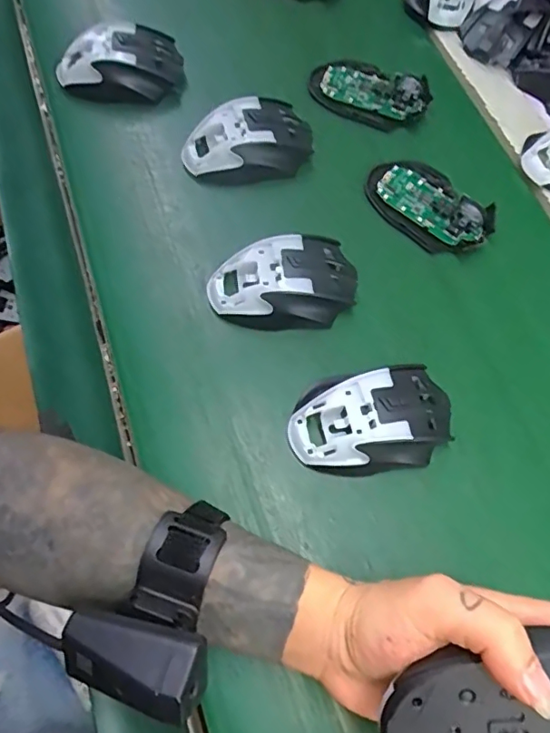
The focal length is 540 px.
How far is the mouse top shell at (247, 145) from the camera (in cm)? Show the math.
Endpoints: (181, 153), (312, 136)
Physical size ≈ 11.9 cm
Size in pixels = √((312 − 181)² + (153 − 136)²) = 132 px
Distance = focal length × physical size ÷ size in pixels = 540 × 11.9 ÷ 132 = 48.7 cm
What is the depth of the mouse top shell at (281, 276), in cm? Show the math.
Endpoints: (206, 285), (357, 279)
Physical size ≈ 11.9 cm
Size in pixels = √((357 − 206)² + (285 − 279)²) = 151 px
Distance = focal length × physical size ÷ size in pixels = 540 × 11.9 ÷ 151 = 42.6 cm
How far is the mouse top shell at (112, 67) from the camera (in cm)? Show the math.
Endpoints: (55, 69), (185, 76)
Physical size ≈ 12.3 cm
Size in pixels = √((185 − 55)² + (76 − 69)²) = 130 px
Distance = focal length × physical size ÷ size in pixels = 540 × 12.3 ÷ 130 = 51.1 cm
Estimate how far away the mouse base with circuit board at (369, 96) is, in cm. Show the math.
Endpoints: (308, 83), (427, 108)
Physical size ≈ 11.7 cm
Size in pixels = √((427 − 308)² + (108 − 83)²) = 122 px
Distance = focal length × physical size ÷ size in pixels = 540 × 11.7 ÷ 122 = 51.8 cm
